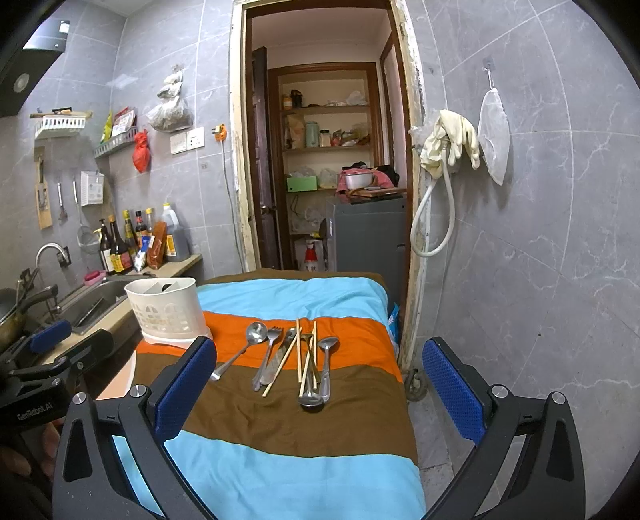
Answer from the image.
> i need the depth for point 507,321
52.3 centimeters
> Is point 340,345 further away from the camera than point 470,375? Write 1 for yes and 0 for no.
1
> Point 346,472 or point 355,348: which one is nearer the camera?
point 346,472
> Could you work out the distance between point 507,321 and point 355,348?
47.3 centimeters
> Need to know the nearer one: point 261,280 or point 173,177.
point 261,280
